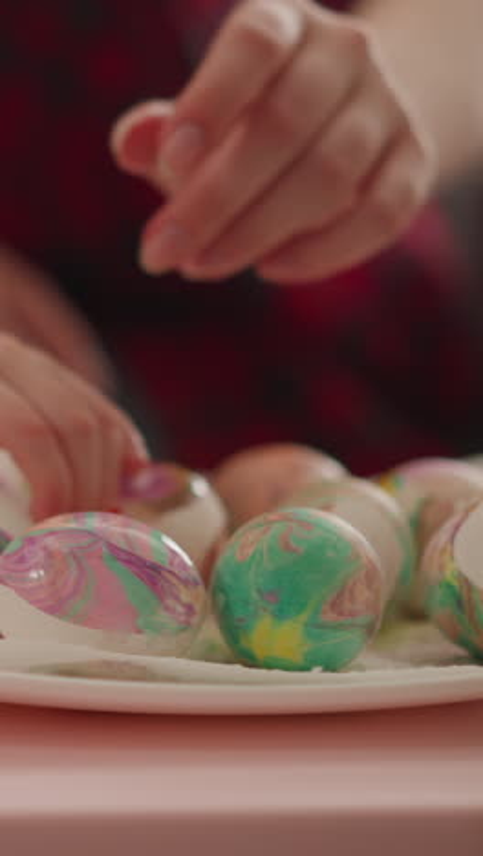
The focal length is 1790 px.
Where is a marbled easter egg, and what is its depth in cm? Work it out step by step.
Position in the image: (297, 591)
Edges: (213, 593), (383, 589)
Span in pixels = √((383 - 213)² + (593 - 589)²) = 170 px
True span ≈ 4.4 cm
Distance = focal length × true span / span in pixels = 1790 × 4.4 / 170 = 46.3 cm
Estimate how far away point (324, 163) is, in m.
0.645
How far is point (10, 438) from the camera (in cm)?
51.6
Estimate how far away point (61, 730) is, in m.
0.436
